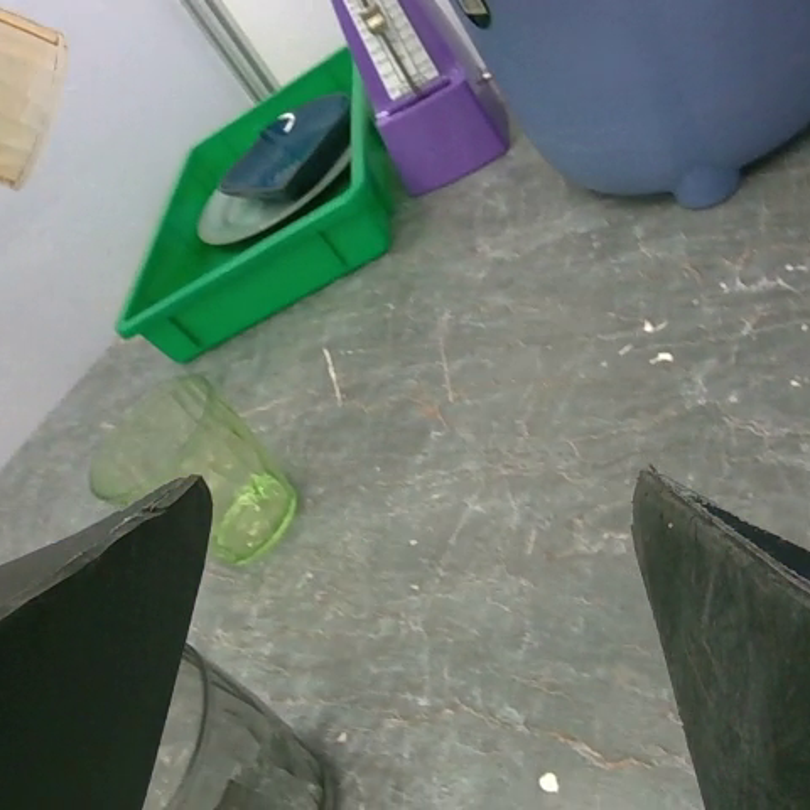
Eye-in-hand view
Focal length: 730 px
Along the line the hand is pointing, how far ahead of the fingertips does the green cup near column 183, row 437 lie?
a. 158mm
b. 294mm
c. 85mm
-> a
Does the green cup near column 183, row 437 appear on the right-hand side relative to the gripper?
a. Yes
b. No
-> b
